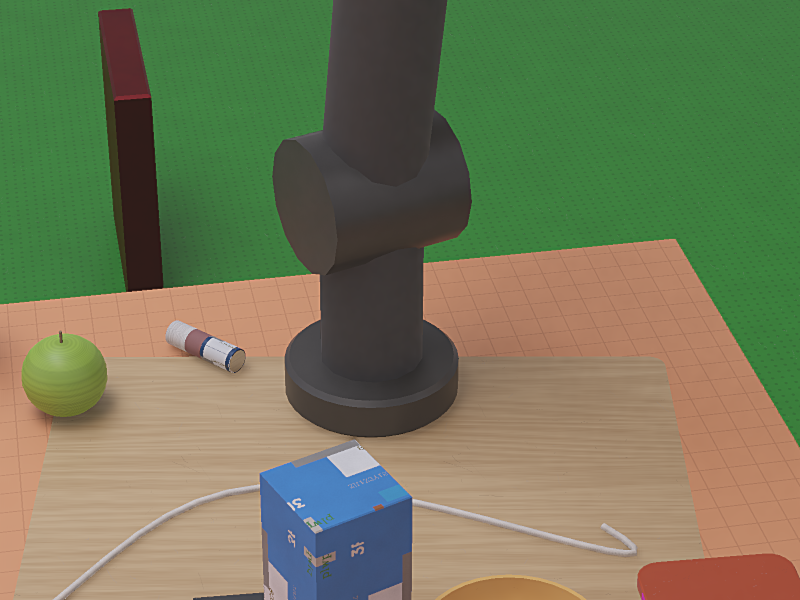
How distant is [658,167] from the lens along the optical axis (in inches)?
135.73

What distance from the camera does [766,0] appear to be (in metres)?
3.999

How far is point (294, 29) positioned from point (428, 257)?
0.832 metres

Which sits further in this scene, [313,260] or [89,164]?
[89,164]

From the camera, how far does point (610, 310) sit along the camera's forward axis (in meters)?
1.821

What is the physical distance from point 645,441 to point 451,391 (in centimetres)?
15.7

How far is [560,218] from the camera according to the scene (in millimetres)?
3307

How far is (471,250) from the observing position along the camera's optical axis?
10.579 ft

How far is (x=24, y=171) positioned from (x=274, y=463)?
189.2 centimetres

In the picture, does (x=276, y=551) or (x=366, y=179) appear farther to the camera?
(x=366, y=179)

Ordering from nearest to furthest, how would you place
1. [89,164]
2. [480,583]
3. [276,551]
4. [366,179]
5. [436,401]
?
[276,551]
[480,583]
[366,179]
[436,401]
[89,164]

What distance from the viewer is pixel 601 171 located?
3.435m

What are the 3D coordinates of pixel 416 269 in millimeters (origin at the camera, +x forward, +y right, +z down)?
(1633, 13, -23)

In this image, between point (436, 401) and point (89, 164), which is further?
point (89, 164)

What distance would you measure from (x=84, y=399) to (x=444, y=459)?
0.930 feet

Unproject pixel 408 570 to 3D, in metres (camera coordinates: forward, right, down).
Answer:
(1.331, 0.005, 0.169)

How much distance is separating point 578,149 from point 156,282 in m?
0.818

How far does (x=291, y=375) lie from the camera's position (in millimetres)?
1678

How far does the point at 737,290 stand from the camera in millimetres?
3132

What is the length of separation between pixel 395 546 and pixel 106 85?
186.3 centimetres

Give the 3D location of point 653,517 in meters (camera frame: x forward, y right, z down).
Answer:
(1.580, 0.188, 0.161)

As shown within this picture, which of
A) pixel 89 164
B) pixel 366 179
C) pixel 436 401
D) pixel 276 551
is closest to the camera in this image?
pixel 276 551

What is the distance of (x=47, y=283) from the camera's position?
3139 mm
